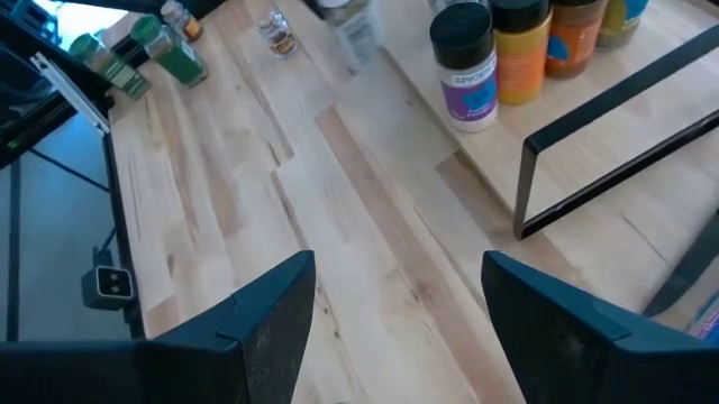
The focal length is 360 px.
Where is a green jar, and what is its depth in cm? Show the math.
Pixel: (169, 49)
Edge pixels: (159, 63), (180, 38)
Apparent size = sqrt((180 - 159)^2 + (63 - 38)^2) = 33 px
True size: about 4.9 cm
Distance = focal length * true size / apparent size = 360 * 4.9 / 33 = 53.5 cm
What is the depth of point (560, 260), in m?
0.324
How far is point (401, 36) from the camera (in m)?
0.424
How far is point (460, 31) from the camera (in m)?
0.255
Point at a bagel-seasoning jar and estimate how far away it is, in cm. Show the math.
Pixel: (461, 29)
Edge pixels: (439, 71), (496, 64)
Apparent size = sqrt((496 - 439)^2 + (71 - 64)^2) = 57 px
True size: about 4.3 cm
Distance = focal length * true size / apparent size = 360 * 4.3 / 57 = 27.2 cm
